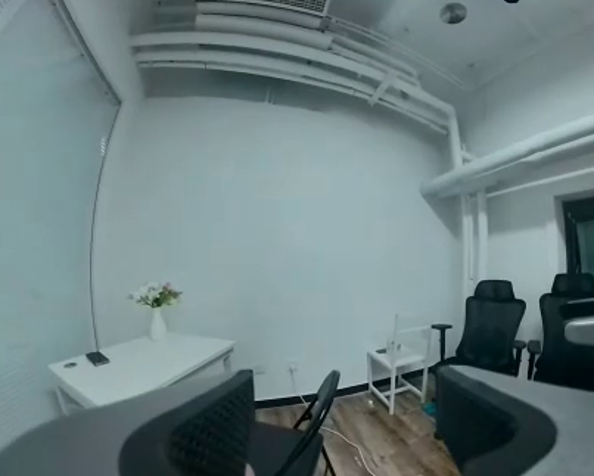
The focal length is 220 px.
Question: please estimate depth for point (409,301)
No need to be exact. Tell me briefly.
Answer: The camera is separated from point (409,301) by 195 centimeters.

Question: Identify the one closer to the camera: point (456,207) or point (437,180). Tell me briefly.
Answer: Comparing how far point (456,207) and point (437,180) are from the camera, the nearer is point (437,180).

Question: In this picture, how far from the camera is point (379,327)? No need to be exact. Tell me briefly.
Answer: From the viewpoint of this photo, point (379,327) is 186 centimeters away.

